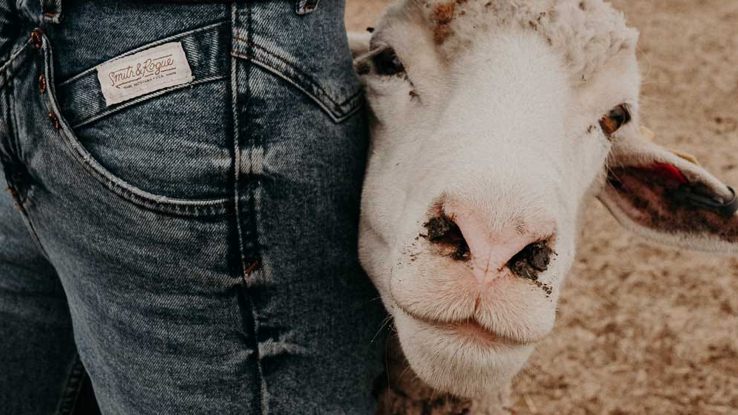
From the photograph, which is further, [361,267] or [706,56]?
[706,56]

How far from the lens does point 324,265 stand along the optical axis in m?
1.14

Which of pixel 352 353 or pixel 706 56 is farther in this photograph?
pixel 706 56

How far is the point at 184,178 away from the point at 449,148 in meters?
0.41

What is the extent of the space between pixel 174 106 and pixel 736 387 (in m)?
2.91

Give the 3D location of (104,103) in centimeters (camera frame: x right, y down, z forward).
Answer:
(-32, -13, 98)

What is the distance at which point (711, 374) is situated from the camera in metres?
3.30

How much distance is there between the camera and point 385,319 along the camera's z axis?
48.9 inches

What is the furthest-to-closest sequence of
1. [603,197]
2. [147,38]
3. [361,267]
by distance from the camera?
[603,197] → [361,267] → [147,38]

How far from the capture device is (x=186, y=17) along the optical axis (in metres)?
0.99

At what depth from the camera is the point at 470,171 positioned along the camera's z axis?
112 centimetres

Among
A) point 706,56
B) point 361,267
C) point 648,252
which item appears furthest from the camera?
point 706,56

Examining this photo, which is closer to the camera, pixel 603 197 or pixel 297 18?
pixel 297 18

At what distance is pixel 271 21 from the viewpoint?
1.01 metres

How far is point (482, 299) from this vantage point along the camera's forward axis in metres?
1.04

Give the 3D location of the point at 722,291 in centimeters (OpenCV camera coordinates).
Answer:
(152, 37, 366)

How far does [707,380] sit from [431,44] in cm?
241

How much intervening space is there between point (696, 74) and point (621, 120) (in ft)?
12.7

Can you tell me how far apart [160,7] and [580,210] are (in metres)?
0.95

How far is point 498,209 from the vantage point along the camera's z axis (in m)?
1.06

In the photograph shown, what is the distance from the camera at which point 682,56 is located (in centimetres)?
524

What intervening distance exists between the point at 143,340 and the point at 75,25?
16.5 inches

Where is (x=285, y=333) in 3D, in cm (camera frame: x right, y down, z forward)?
(-11, 17, 110)
